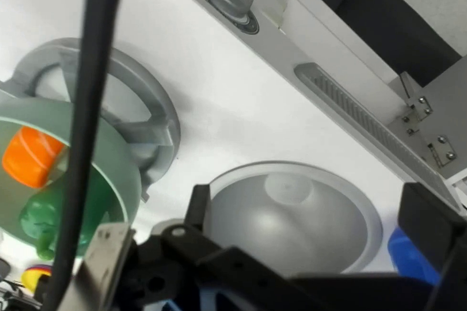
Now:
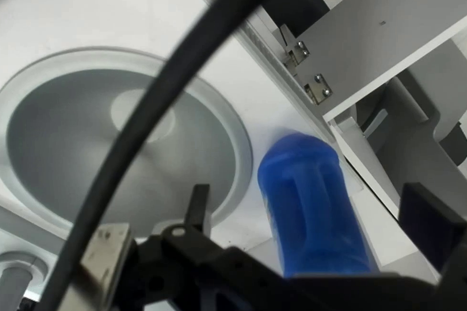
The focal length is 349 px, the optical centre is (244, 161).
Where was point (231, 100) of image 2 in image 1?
[364, 191]
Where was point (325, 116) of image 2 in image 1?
[449, 181]
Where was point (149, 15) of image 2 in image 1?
[307, 141]
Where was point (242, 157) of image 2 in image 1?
[372, 230]
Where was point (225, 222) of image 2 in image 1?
hidden
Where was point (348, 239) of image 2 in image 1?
out of view
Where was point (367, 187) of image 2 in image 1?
out of view
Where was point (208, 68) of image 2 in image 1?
[346, 171]
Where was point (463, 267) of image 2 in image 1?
on the gripper
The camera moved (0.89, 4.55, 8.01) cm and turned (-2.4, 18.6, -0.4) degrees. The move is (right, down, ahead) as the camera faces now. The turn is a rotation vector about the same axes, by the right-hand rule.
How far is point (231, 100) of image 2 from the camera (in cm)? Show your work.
Same point in image 1: (364, 191)
Lens distortion: small
With the camera's turn undone = (364, 191) rotated by (2.4, -18.6, 0.4) degrees = (246, 175)
Shift in y = 175 - 100 = 75 px
Pixels from centre = 175 - 161 = 14 px
Depth = (focal length * move down - pixels from centre * move ahead) / shift = (349 * 4.55 - 14 * 8.01) / 75 = (1587.95 - 112.14) / 75 = 1475.81 / 75 = 19.7 cm
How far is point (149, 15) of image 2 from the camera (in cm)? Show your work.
Same point in image 1: (307, 141)
Lens distortion: small
With the camera's turn undone = (307, 141) rotated by (2.4, -18.6, 0.4) degrees = (193, 126)
Shift in y = 126 - 15 = 111 px
Pixels from centre = 126 - 161 = -35 px
Depth = (focal length * move down - pixels from centre * move ahead) / shift = (349 * 4.55 - (-35) * 8.01) / 111 = (1587.95 - (-280.35)) / 111 = 1868.3 / 111 = 16.8 cm
